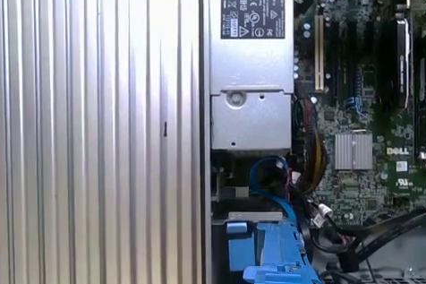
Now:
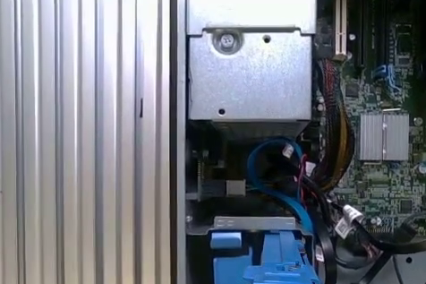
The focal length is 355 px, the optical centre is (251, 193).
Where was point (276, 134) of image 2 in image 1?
[270, 154]
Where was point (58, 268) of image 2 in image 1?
[101, 255]
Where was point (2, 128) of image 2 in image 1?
[56, 146]
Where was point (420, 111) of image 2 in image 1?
[382, 131]
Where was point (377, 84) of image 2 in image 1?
[348, 111]
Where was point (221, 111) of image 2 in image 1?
[233, 144]
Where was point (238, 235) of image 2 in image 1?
[244, 224]
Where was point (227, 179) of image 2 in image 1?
[236, 186]
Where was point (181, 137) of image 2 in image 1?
[207, 160]
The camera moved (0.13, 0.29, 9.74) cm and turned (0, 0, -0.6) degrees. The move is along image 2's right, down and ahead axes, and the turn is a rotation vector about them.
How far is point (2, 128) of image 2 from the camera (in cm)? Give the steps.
In image 1: (56, 146)
Lens distortion: small
With the camera's turn undone = (56, 146) rotated by (0, 0, 0.6) degrees = (57, 144)
Disparity in x = 57 - 2 = 55 px
Pixels from centre = 57 - 251 = -194 px
Depth = (focal length × move right - pixels from centre × move ahead) / disparity = (355 × 0.13 - (-194) × 9.74) / 55 = (46.15 - (-1889.56)) / 55 = 1935.71 / 55 = 35.2 cm
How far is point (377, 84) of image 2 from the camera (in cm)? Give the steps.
In image 1: (348, 111)
Lens distortion: small
With the camera's turn undone = (348, 111) rotated by (0, 0, 0.6) degrees = (349, 112)
Disparity in x = 349 - 377 = -28 px
Pixels from centre = 349 - 251 = 98 px
Depth = (focal length × move right - pixels from centre × move ahead) / disparity = (355 × 0.13 - 98 × 9.74) / (-28) = (46.15 - 954.52) / (-28) = -908.37 / (-28) = 32.4 cm
